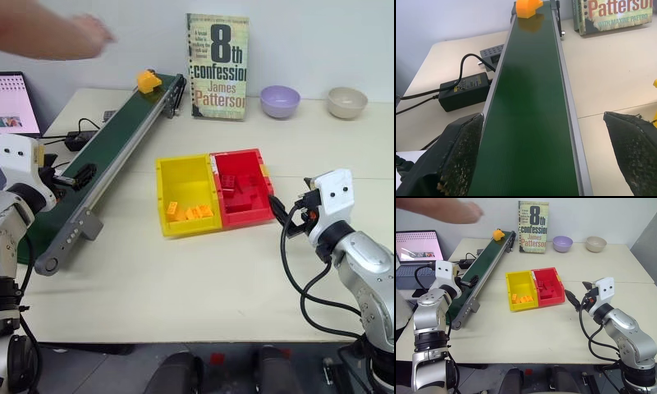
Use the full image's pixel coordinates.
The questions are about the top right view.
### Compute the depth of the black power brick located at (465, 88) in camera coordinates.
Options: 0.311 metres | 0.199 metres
0.311 metres

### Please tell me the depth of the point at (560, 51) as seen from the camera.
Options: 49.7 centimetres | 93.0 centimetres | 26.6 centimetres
26.6 centimetres

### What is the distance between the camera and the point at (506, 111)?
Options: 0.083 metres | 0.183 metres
0.183 metres

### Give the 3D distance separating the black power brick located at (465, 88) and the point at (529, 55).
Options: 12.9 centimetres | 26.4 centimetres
12.9 centimetres

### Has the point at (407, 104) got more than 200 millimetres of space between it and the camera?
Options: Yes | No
Yes

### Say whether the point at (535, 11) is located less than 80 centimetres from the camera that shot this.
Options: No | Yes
Yes

